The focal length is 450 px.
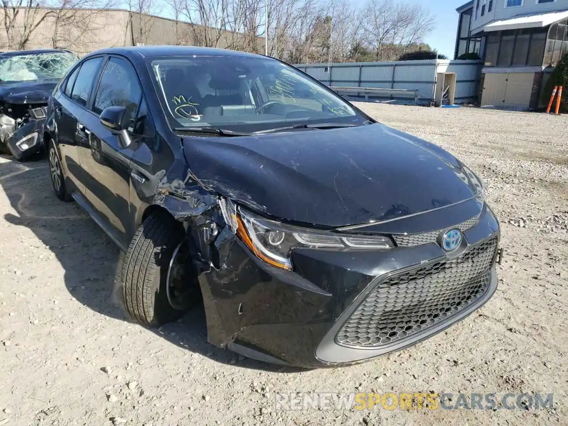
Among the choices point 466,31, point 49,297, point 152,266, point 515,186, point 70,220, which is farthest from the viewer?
point 466,31

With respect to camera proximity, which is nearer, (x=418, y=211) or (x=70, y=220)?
(x=418, y=211)

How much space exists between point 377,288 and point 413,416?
0.71 m

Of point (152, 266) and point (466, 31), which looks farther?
point (466, 31)

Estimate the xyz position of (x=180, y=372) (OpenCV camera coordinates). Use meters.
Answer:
(-0.55, 0.85, 2.39)

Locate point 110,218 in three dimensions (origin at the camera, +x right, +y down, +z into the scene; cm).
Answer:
(-126, 4, 324)

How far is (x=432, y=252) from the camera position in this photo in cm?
205

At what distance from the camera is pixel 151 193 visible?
8.29ft

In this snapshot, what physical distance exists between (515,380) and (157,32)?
32.2m

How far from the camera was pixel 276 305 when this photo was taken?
1.98 m

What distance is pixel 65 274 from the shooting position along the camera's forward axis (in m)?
3.40

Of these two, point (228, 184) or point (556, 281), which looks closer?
point (228, 184)

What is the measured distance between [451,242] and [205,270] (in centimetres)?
118

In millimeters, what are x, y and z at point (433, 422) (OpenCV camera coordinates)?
(704, 989, 2107)

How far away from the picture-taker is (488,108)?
804 inches

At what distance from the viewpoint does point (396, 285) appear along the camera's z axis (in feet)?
6.61

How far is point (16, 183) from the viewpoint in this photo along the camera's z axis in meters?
5.76

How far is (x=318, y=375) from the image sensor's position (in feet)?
7.83

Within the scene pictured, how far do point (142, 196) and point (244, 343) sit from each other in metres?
1.08

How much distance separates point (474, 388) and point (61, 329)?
94.7 inches

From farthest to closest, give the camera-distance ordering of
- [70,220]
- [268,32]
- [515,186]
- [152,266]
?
[268,32] → [515,186] → [70,220] → [152,266]

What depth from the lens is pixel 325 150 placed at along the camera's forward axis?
2.55 metres

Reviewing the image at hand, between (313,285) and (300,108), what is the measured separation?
5.66 ft
